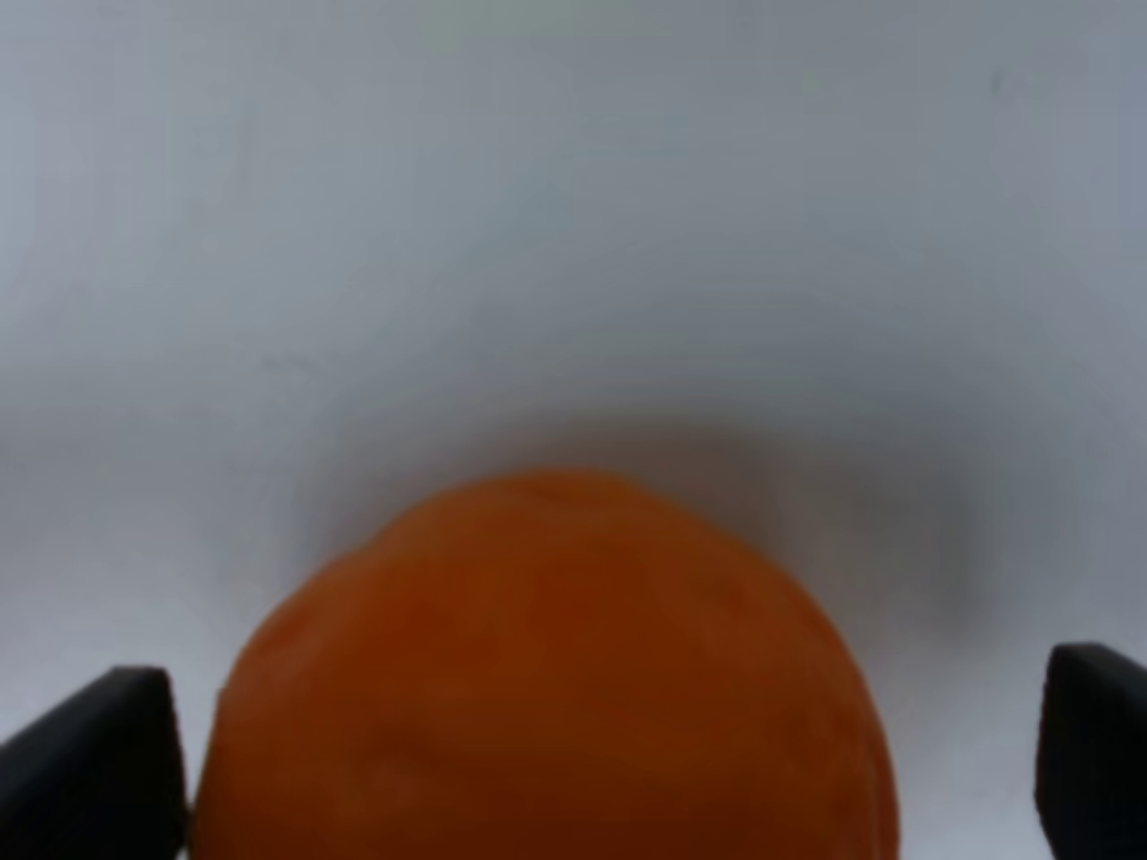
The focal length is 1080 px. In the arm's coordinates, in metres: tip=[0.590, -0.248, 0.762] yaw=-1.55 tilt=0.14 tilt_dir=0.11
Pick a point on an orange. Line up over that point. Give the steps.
Orange: pixel (551, 670)
Going straight down, the gripper lands at: (607, 619)
Offset right in the image ~ -0.007 m
Offset up in the image ~ 0.016 m, ignoring height (the point only appears below the landing spot because of the viewpoint)
Image right, in the arm's axes = (cos(yaw), sin(yaw)) = (cos(-1.55), sin(-1.55)) = (0.021, -1.000)
Image up, in the arm's axes = (-sin(yaw), cos(yaw)) = (1.000, 0.021)
Move = offset right * image right + offset up * image up = -0.007 * (0.021, -1.000) + 0.016 * (1.000, 0.021) = (0.016, 0.007) m
Goal = tip + move = (0.590, -0.248) + (0.016, 0.007) = (0.606, -0.241) m
Length of the move = sqrt(0.016**2 + 0.007**2) = 0.017 m
Lined up to begin with (within 0.02 m)? 0.017 < 0.02, so yes
